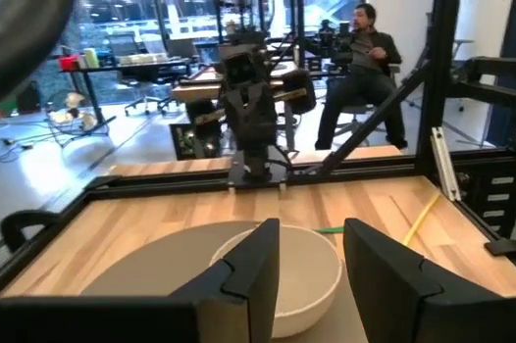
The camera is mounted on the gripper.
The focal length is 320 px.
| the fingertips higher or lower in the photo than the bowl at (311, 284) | higher |
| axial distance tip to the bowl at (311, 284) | 0.215 meters |
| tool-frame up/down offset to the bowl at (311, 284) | down by 0.191 meters |
